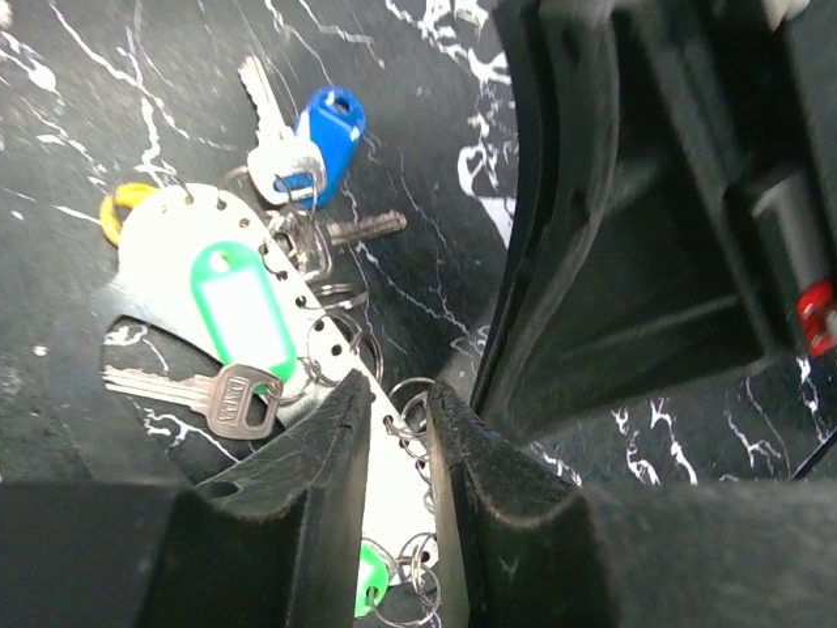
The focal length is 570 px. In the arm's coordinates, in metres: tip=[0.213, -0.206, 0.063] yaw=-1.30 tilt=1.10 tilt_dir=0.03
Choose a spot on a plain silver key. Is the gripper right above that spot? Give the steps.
Plain silver key: at (208, 393)
Spot straight below the gripper: (337, 393)
Error right in the picture ~ -0.042 m
Error up in the picture ~ -0.001 m
Picture right, in the arm's axes = (cos(yaw), sin(yaw)) = (cos(-1.30), sin(-1.30)) = (0.267, -0.964)
Picture up, in the arm's axes = (-sin(yaw), cos(yaw)) = (0.964, 0.267)
Move = error right * picture right + error up * picture up = -0.042 * (0.267, -0.964) + (-0.001) * (0.964, 0.267) = (-0.012, 0.040) m
Target = tip + move = (0.213, -0.206) + (-0.012, 0.040) = (0.201, -0.166) m
Length of the move = sqrt((-0.012)**2 + 0.040**2) = 0.042 m
Lined up (within 0.02 m)? 0.042 >= 0.02, so no
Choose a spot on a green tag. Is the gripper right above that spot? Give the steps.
Green tag: at (241, 308)
Spot straight below the gripper: (337, 393)
Error right in the picture ~ -0.036 m
Error up in the picture ~ 0.024 m
Picture right, in the arm's axes = (cos(yaw), sin(yaw)) = (cos(-1.30), sin(-1.30)) = (0.267, -0.964)
Picture up, in the arm's axes = (-sin(yaw), cos(yaw)) = (0.964, 0.267)
Move = error right * picture right + error up * picture up = -0.036 * (0.267, -0.964) + 0.024 * (0.964, 0.267) = (0.014, 0.041) m
Target = tip + move = (0.213, -0.206) + (0.014, 0.041) = (0.227, -0.165) m
Length of the move = sqrt(0.014**2 + 0.041**2) = 0.043 m
Lined up (within 0.02 m)? 0.043 >= 0.02, so no
